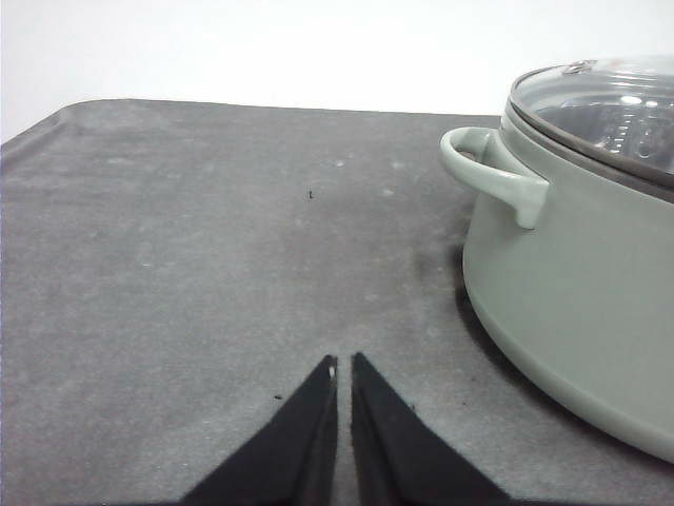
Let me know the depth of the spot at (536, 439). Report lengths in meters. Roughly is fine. The camera is 0.25 m from the spot at (536, 439).
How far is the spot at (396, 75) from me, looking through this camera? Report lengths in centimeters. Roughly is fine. It's 70 cm away.
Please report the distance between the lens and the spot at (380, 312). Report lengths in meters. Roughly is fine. Looks like 0.33 m.
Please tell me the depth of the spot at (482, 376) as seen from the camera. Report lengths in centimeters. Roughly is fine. About 28 cm.
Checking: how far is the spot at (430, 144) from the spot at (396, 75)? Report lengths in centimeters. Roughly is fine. Close to 15 cm.
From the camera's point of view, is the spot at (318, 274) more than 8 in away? Yes.
